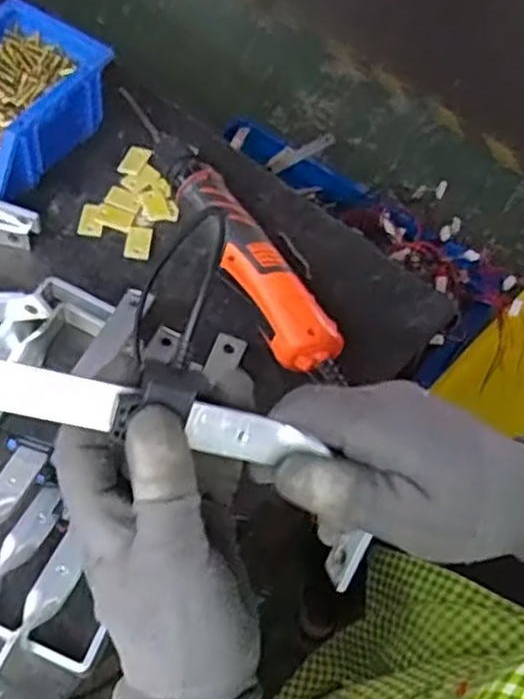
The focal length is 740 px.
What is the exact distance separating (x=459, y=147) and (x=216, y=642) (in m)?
1.705

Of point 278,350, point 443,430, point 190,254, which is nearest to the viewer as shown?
point 443,430

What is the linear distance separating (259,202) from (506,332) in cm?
85.5

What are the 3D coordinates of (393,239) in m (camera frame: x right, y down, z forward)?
(0.208, -0.174, 1.259)

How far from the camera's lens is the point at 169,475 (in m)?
0.284

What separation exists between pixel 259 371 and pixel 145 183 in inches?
7.56

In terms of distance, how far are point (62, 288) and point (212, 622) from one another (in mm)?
318

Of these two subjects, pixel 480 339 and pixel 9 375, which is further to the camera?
pixel 480 339

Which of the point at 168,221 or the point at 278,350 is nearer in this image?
the point at 278,350

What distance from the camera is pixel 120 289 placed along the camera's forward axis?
558 millimetres

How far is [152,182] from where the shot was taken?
618 mm

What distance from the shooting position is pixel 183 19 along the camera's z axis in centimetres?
197.5

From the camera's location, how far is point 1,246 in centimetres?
56.6

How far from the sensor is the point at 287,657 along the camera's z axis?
1.127 meters

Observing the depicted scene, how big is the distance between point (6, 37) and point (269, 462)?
46.1 cm

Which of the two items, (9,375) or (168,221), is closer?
(9,375)

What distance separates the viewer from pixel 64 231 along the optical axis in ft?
1.929

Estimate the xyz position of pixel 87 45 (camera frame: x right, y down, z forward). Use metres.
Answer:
(-0.139, -0.236, 0.596)

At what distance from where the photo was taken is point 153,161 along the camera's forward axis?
0.623 metres

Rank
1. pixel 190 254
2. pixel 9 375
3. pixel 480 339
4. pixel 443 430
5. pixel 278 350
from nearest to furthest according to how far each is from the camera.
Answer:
pixel 9 375
pixel 443 430
pixel 278 350
pixel 190 254
pixel 480 339

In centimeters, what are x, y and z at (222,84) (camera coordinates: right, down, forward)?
(-10.8, -65.6, 193.1)

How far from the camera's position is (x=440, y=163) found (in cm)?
181.6

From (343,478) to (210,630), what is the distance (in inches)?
3.35
